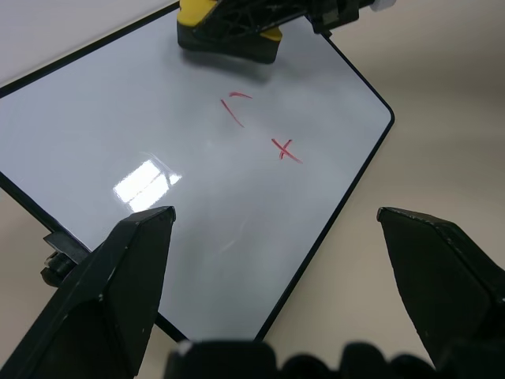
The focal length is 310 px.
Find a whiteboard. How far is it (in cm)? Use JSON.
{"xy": [130, 129], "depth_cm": 16.3}
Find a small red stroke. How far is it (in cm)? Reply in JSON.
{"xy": [282, 149], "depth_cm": 20.7}
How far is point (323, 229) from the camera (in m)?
0.201
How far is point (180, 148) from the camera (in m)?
0.173
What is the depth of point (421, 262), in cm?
8.0
